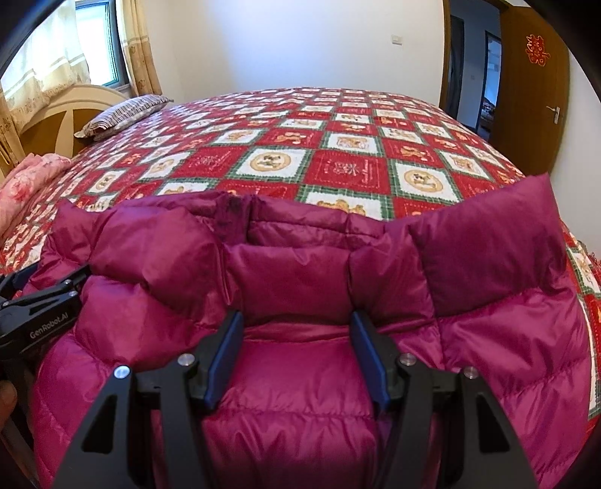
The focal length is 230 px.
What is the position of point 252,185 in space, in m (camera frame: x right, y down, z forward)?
(-0.045, -0.078, 0.240)

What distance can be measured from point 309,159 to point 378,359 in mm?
259

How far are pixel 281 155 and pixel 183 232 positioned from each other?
21.8 centimetres

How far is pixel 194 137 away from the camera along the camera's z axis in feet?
1.34

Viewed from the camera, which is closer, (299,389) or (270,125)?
(299,389)

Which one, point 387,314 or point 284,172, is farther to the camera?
point 284,172

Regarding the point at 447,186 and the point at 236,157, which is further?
the point at 236,157

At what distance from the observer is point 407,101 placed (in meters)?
0.65

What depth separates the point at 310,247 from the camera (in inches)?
4.43

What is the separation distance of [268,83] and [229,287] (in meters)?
2.10

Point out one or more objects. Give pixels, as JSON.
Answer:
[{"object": "wooden door", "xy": [533, 86]}]

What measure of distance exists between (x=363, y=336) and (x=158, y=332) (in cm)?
8.9

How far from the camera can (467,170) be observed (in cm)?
25.5

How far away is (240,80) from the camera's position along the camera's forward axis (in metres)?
1.55

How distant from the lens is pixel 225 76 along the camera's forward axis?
1522 millimetres

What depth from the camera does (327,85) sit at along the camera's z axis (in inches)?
60.08

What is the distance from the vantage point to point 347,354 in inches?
3.81

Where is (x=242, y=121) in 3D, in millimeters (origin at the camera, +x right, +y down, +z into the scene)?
(-116, -305, 448)
